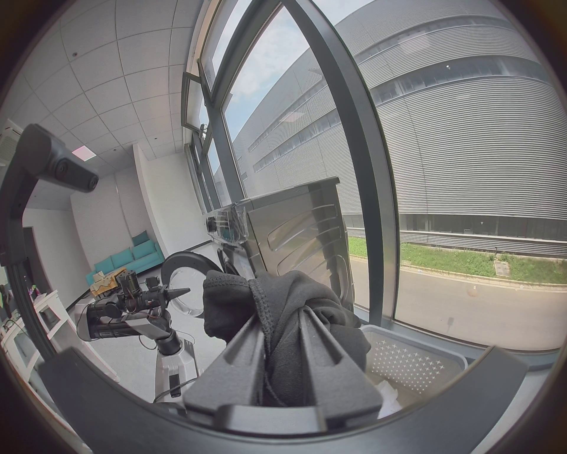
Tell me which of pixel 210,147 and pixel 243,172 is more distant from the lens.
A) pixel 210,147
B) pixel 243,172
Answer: A
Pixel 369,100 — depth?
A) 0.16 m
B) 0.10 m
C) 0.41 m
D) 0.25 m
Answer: C
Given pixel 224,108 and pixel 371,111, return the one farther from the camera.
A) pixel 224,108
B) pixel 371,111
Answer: A
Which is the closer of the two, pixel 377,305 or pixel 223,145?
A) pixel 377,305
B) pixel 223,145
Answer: A
